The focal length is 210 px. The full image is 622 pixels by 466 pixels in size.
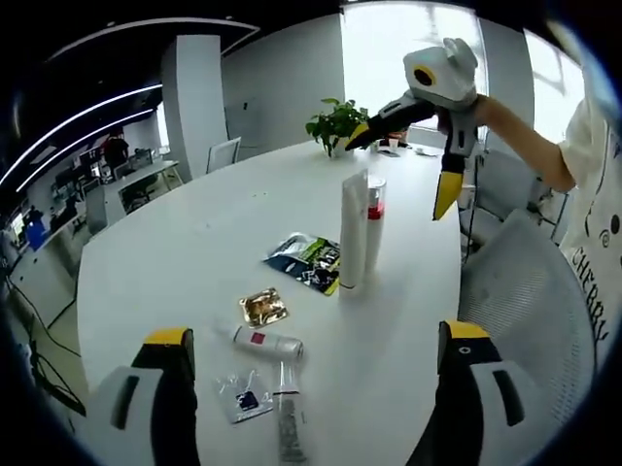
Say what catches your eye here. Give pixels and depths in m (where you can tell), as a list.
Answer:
- red band [375, 217]
- tall white tube [355, 231]: 0.226 m
- potted plant [337, 121]: 0.925 m
- white table [175, 252]: 0.412 m
- clear tube [289, 417]
- red label [259, 339]: 0.215 m

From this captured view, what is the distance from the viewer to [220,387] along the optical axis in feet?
0.58

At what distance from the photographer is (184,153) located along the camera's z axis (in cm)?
219.2

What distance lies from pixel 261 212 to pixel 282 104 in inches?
109.27

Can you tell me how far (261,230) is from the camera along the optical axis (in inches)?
18.60

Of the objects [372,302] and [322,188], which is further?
[322,188]

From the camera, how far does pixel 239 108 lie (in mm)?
2944

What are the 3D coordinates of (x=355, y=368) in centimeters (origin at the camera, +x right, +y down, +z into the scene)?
(4.8, 16.4, 20.4)

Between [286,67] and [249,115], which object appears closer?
[286,67]

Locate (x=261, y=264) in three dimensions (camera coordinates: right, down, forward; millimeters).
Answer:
(-100, 61, 373)

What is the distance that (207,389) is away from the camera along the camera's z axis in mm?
171

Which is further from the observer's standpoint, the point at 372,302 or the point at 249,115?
the point at 249,115

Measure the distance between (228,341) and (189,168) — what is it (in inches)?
110.21

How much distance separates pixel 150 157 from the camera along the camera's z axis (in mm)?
2534

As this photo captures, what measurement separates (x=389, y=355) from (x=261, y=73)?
359.7cm

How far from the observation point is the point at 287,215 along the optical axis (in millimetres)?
529

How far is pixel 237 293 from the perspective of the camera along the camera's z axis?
1.029 ft

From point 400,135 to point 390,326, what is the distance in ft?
5.36
